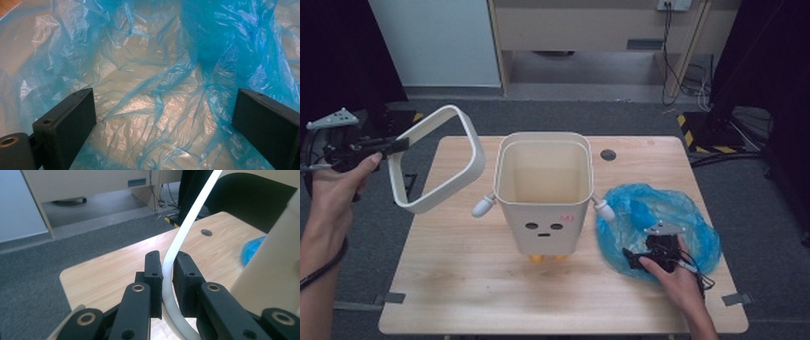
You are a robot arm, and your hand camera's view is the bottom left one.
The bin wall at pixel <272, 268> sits 0.23 m from the camera.
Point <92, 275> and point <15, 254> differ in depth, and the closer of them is point <92, 275>.
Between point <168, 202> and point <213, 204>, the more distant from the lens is point <168, 202>.
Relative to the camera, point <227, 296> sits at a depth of 0.06 m.
